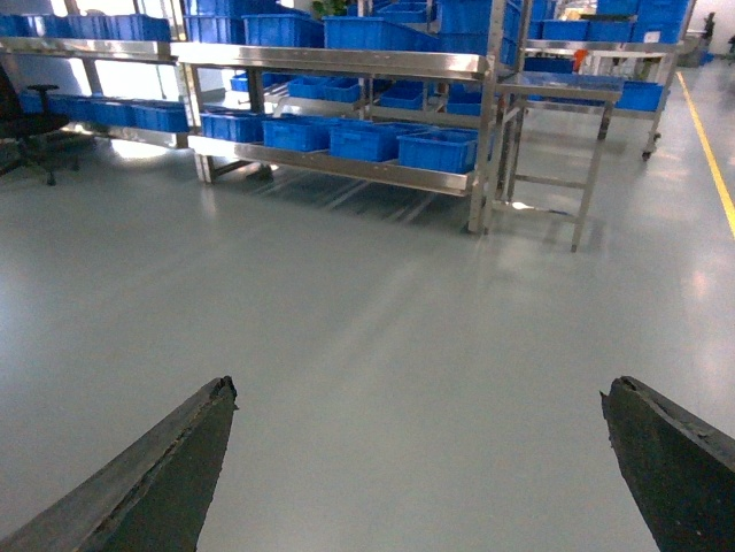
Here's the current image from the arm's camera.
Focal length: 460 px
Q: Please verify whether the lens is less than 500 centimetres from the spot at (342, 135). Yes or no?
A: Yes
